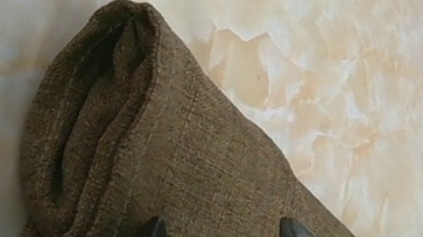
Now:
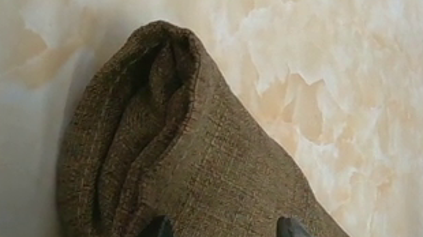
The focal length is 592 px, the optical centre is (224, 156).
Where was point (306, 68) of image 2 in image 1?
[240, 22]
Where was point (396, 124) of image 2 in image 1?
[378, 76]
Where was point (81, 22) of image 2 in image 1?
out of view
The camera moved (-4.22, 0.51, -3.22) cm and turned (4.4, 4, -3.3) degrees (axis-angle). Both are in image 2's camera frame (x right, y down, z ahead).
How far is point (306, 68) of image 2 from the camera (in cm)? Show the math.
In image 1: (240, 22)
Lens distortion: small
Corrected for the turn = (240, 22) rotated by (-4.4, -4, 3.3) degrees = (205, 69)
Parallax in x = 205 − 306 = -101 px
Pixels from centre = 205 − 224 = -19 px
Depth = (focal length × move right − pixels from centre × move ahead) ÷ parallax = (592 × (-4.22) − (-19) × (-3.22)) ÷ (-101) = (-2498.24 − 61.18) ÷ (-101) = -2559.42 ÷ (-101) = 25.3 cm
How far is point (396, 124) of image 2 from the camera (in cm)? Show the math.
In image 1: (378, 76)
Lens distortion: small
Corrected for the turn = (378, 76) rotated by (-4.4, -4, 3.3) degrees = (337, 130)
Parallax in x = 337 − 396 = -59 px
Pixels from centre = 337 − 224 = 113 px
Depth = (focal length × move right − pixels from centre × move ahead) ÷ parallax = (592 × (-4.22) − 113 × (-3.22)) ÷ (-59) = (-2498.24 − (-363.86)) ÷ (-59) = -2134.38 ÷ (-59) = 36.2 cm
